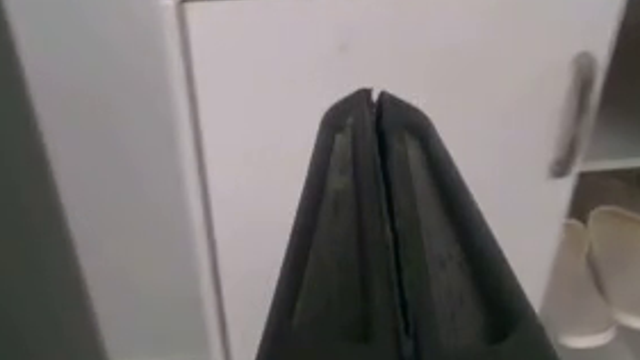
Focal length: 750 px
**Question:** Let me know the depth of the spot at (415, 37). Measure in centimetres.
**Answer:** Somewhere near 40.9 centimeters.

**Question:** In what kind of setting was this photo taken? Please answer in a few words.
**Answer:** Indoors, facing a cabinet

**Question:** Give me the range from the camera to the spot at (584, 5). Measure in centimetres.
**Answer:** It's about 41.0 centimeters away.

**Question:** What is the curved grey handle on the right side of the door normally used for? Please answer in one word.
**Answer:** Opening

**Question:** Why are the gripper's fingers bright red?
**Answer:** The gripper's fingers are not red; they are black or dark grey.

**Question:** For this image, determine the depth of the metal handle near (577, 110). Measure in centimetres.
**Answer:** 45.5 centimeters.

**Question:** What depth does the camera see the spot at (260, 99) at, in centimetres?
**Answer:** Close to 42.2 centimeters.

